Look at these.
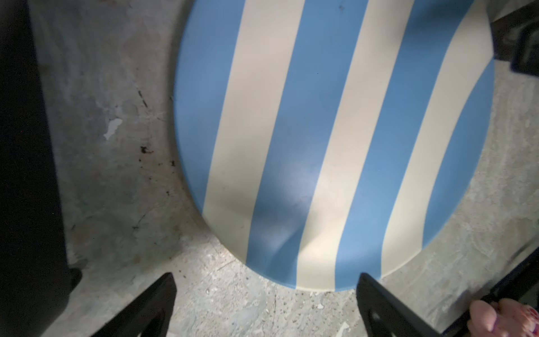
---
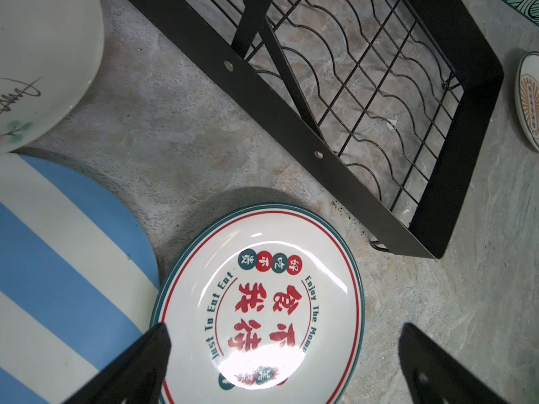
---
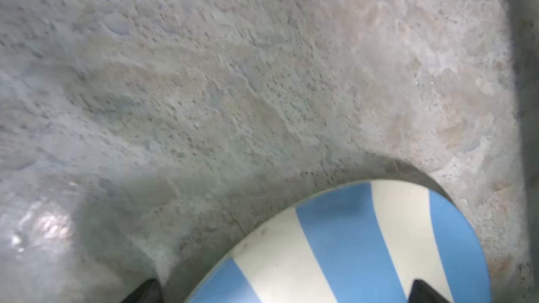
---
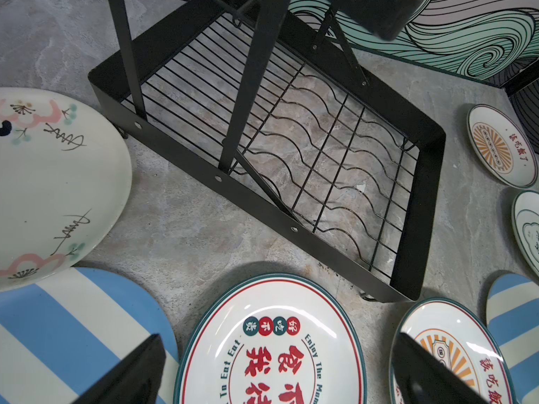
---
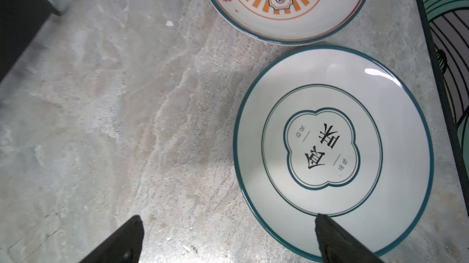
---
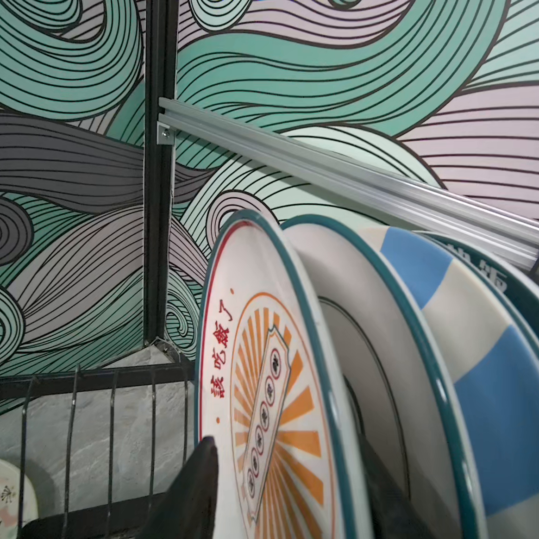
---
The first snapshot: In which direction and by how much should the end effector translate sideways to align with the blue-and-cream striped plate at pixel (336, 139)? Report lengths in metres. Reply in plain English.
Approximately 0.044 metres right.
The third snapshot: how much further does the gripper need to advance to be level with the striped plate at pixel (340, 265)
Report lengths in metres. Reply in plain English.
0.020 metres more.
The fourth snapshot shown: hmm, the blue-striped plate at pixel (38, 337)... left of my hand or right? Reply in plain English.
Looks like left.
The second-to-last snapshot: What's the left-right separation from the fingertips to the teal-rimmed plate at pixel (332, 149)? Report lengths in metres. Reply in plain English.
Probably 0.115 metres right.
